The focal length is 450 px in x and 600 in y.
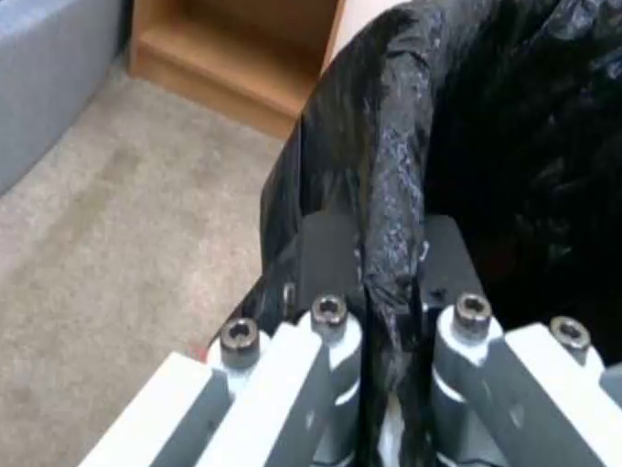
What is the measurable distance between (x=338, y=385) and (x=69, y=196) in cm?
70.8

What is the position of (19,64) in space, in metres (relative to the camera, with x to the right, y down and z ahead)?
(-0.389, -0.170, 0.603)

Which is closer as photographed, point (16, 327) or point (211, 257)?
point (16, 327)

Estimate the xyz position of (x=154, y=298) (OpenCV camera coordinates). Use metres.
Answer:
(-0.212, 0.065, 0.618)

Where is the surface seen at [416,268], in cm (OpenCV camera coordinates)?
(2.2, 0.6, 9.4)

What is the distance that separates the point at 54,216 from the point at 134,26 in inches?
15.34

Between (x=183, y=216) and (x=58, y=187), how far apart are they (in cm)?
18.4

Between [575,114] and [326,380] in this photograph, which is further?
[575,114]

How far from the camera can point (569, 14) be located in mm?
167

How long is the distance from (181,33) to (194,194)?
0.372m

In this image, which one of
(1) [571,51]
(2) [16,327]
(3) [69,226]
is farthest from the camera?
(3) [69,226]

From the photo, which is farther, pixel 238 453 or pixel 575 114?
pixel 575 114

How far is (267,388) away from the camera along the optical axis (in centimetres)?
7.2

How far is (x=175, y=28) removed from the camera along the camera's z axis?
100.3 centimetres

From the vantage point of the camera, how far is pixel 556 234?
216 millimetres

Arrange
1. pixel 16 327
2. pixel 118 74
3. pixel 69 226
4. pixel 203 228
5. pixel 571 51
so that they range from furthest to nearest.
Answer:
pixel 118 74 > pixel 203 228 > pixel 69 226 > pixel 16 327 > pixel 571 51

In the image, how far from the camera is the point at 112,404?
513 millimetres

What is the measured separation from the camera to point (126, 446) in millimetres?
66

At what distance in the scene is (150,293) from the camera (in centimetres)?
62.3

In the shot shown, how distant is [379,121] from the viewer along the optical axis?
11.0 centimetres

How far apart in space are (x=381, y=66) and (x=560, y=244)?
0.148 metres

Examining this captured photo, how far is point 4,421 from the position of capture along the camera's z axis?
467 millimetres
